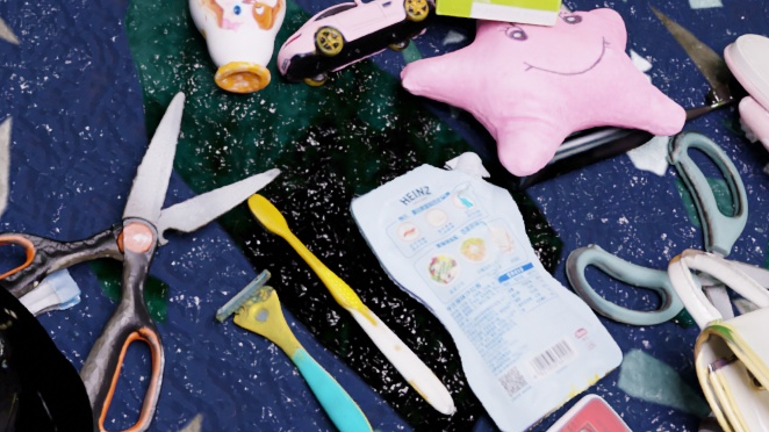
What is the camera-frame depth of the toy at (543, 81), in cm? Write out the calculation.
Edges: (402, 87), (624, 24)
True size across the view ≈ 16.4 cm
Size in pixels = sqrt((624 - 402)^2 + (87 - 24)^2) = 231 px
Focal length ≈ 1070 px
Depth = focal length * true size / size in pixels = 1070 * 16.4 / 231 = 76.0 cm
